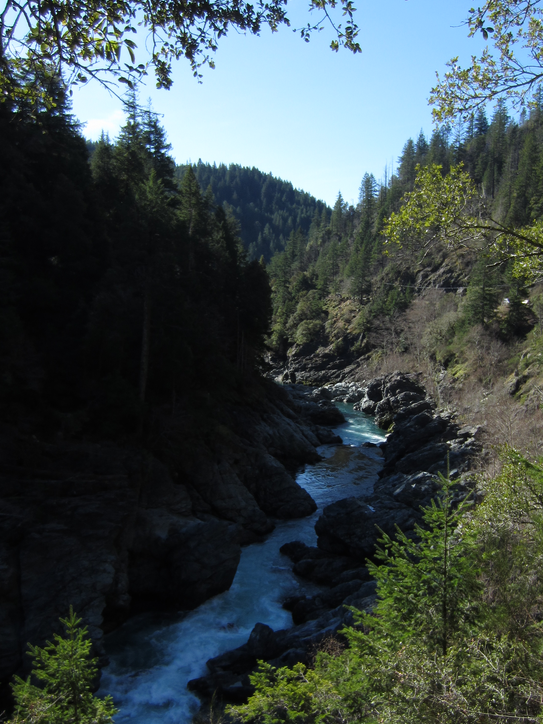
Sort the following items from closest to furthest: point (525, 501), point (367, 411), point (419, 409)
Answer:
point (525, 501) → point (419, 409) → point (367, 411)

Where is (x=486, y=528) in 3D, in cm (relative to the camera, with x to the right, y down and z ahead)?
(430, 333, 887)

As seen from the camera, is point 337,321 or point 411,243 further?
point 337,321

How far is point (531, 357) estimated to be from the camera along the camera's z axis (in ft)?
121

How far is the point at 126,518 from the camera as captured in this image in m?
17.2

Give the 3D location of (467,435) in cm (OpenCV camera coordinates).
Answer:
(1328, 500, 3060)

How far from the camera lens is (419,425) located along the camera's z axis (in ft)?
113

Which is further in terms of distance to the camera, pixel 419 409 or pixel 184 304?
pixel 419 409

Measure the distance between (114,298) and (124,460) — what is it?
735cm

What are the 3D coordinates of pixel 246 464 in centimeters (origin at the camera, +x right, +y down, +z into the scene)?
(-131, 564, 2514)

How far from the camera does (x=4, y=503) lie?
1518 cm

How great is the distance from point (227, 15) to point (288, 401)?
36.6 metres

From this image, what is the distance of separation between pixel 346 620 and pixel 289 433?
1905 centimetres

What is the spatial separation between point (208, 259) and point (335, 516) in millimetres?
20276

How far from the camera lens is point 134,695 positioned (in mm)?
12886

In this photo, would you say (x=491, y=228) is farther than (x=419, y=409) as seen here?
No

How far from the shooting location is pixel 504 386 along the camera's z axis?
1453 inches

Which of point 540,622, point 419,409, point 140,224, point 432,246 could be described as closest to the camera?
point 540,622

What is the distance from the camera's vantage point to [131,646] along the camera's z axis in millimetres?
14962

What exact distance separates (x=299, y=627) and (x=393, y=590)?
933 centimetres

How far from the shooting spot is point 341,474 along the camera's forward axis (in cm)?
3082

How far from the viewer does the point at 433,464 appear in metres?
27.6

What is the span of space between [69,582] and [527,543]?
42.9 ft
